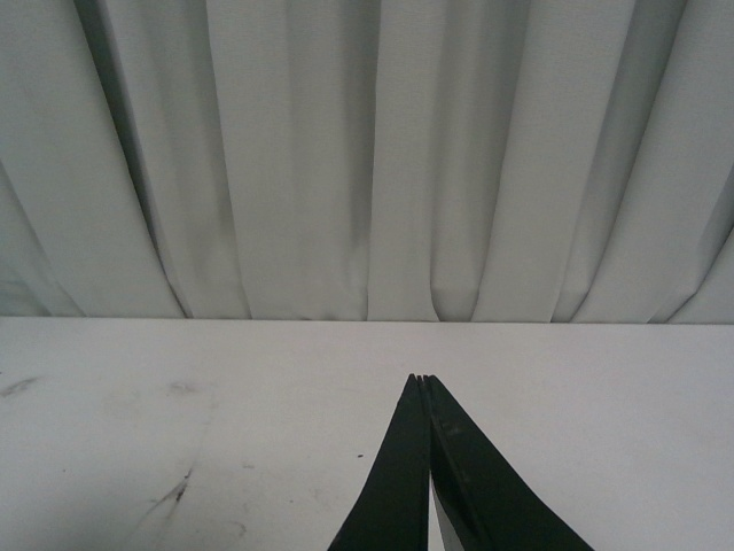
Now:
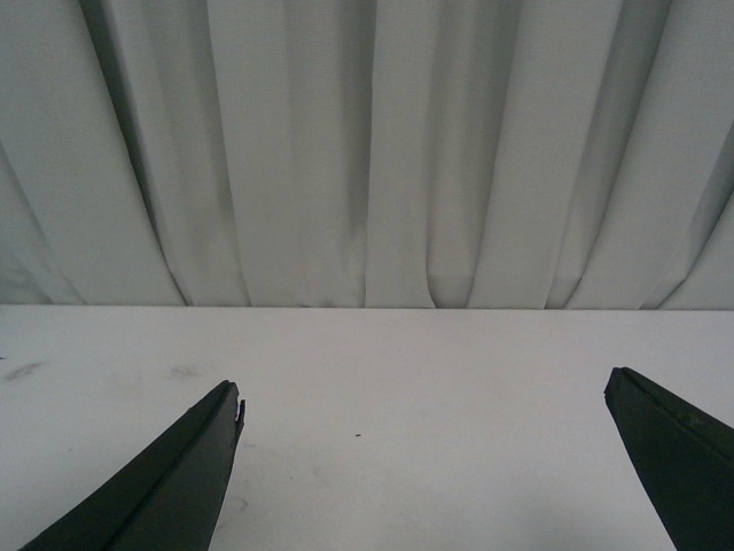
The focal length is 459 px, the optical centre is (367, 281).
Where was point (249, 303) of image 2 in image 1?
[249, 316]
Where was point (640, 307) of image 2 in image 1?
[649, 321]
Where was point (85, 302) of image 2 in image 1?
[83, 314]
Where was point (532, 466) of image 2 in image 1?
[540, 490]
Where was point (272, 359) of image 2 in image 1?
[272, 375]
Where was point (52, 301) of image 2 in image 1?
[50, 313]
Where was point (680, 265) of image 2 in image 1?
[690, 279]
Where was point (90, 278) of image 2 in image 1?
[88, 290]
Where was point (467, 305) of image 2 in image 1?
[472, 319]
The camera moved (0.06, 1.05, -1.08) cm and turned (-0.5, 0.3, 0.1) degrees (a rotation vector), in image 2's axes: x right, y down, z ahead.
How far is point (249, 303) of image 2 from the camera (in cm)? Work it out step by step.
Same point in image 1: (249, 316)
Lens distortion: small
With the camera's turn undone = (249, 316) rotated by (0.5, -0.3, -0.1) degrees = (247, 312)
Parallax in y = 312 - 303 = 9 px, too small to triangulate
Depth ≈ 58.8 cm
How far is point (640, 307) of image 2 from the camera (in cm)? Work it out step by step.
Same point in image 1: (649, 321)
Lens distortion: small
With the camera's turn undone = (649, 321) rotated by (0.5, -0.3, -0.1) degrees = (646, 316)
Parallax in y = 316 - 307 = 9 px, too small to triangulate
Depth ≈ 57.3 cm
